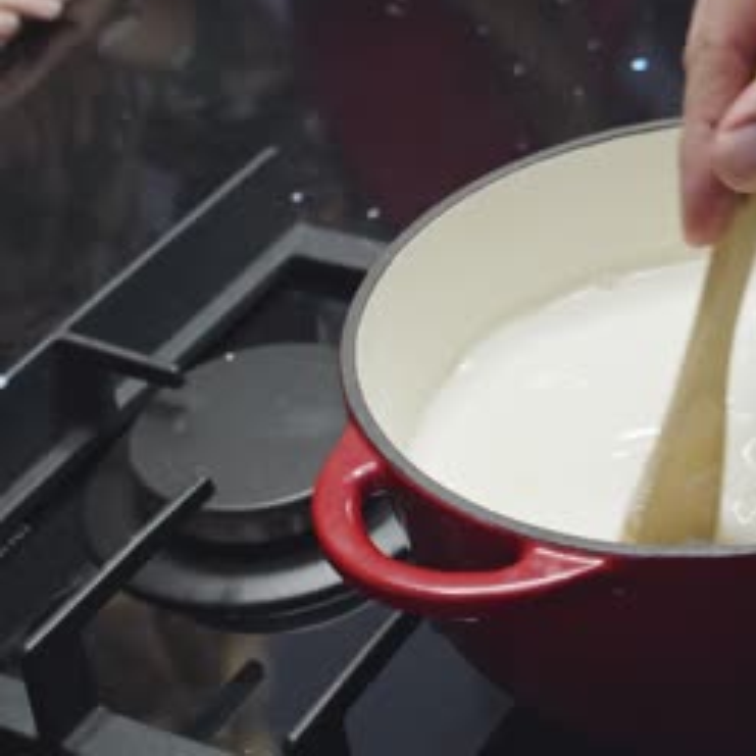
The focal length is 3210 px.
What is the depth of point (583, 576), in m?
0.816
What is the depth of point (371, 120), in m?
1.249
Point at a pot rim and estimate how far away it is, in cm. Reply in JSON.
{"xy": [708, 549], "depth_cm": 81.6}
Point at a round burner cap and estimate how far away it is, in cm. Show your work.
Location: (243, 439)
Edge pixels: (151, 506), (338, 368)
Span in the image = sqrt((338 - 151)^2 + (506 - 368)^2) = 232 px
Actual span: about 7.4 cm
Distance = focal length * actual span / span in the image = 3210 * 7.4 / 232 = 102.4 cm
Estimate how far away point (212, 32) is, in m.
1.322
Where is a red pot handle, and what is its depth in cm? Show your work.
Location: (411, 580)
Edge pixels: (313, 500), (546, 592)
Span in the image = sqrt((546 - 313)^2 + (592 - 500)^2) = 251 px
Actual span: about 6.5 cm
Distance = focal length * actual span / span in the image = 3210 * 6.5 / 251 = 83.1 cm
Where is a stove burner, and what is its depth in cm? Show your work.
Location: (252, 491)
Edge pixels: (212, 622), (258, 347)
Span in the image = sqrt((258 - 212)^2 + (622 - 347)^2) = 279 px
Actual span: about 8.8 cm
Distance = focal length * actual span / span in the image = 3210 * 8.8 / 279 = 101.2 cm
